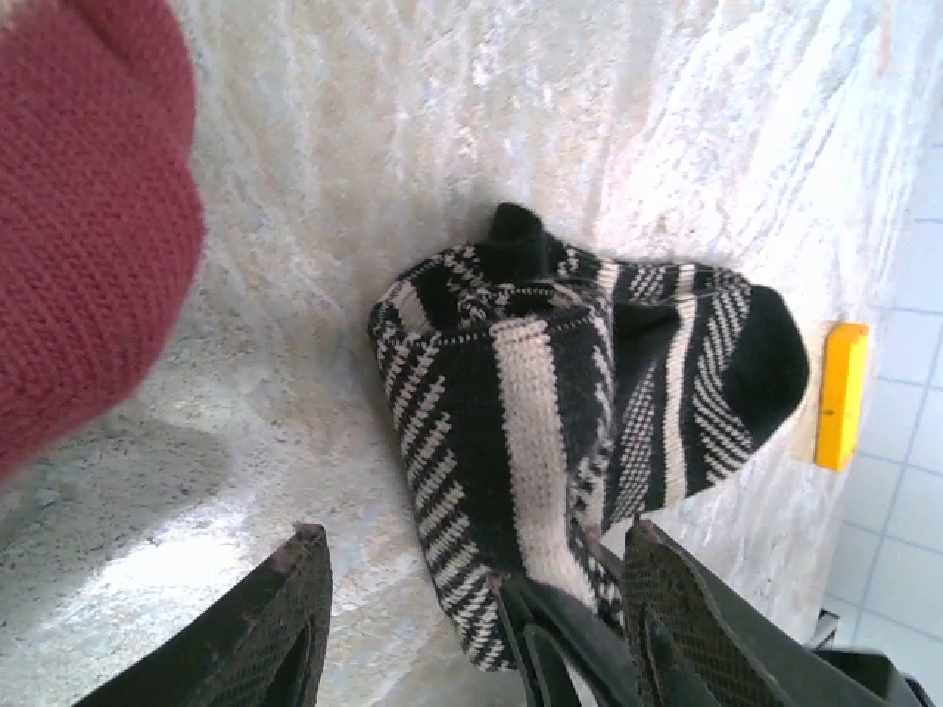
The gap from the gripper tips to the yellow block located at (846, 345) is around 33.2 cm.
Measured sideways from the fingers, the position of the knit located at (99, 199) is 4.3 cm to the left.
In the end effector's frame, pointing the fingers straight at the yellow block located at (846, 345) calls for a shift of 22.1 cm to the right and 7.7 cm down.
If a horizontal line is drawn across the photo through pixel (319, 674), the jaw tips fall above it.
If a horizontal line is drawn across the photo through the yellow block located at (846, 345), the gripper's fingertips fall below it.
